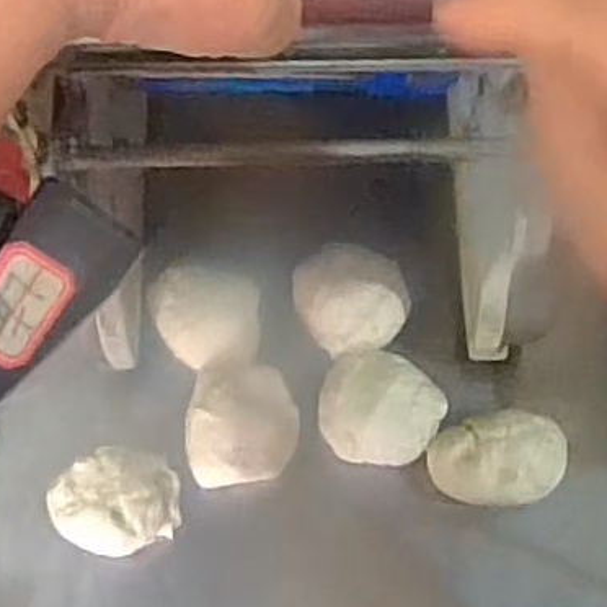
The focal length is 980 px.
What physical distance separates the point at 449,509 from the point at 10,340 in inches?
15.32

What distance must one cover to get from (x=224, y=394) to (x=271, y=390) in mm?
31

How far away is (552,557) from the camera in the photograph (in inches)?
22.49

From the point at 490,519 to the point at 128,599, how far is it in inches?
8.63

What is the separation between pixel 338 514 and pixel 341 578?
0.123 ft

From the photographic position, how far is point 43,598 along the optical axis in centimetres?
56.0

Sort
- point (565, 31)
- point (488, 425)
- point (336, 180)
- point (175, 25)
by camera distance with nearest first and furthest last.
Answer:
point (565, 31) → point (175, 25) → point (488, 425) → point (336, 180)

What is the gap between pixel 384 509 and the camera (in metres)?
0.579

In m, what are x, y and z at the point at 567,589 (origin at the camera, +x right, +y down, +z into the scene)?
(0.156, 0.170, 0.564)

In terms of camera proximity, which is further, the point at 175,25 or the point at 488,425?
the point at 488,425

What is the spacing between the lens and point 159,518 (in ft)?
1.791

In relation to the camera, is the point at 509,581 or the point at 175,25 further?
the point at 509,581

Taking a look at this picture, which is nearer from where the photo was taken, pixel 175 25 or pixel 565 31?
pixel 565 31

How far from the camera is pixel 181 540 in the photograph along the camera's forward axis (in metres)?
0.578

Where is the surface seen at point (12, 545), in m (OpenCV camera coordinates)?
(-0.170, 0.142, 0.570)

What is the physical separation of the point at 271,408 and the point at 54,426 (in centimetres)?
13.4

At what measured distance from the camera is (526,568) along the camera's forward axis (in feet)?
1.865

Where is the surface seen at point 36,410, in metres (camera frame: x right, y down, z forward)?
(-0.162, 0.065, 0.596)

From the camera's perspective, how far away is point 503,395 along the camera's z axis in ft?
2.054

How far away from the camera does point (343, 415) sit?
1.859 ft

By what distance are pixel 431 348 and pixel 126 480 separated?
9.02 inches

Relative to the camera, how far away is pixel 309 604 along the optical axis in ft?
1.841

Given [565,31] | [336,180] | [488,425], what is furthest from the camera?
[336,180]
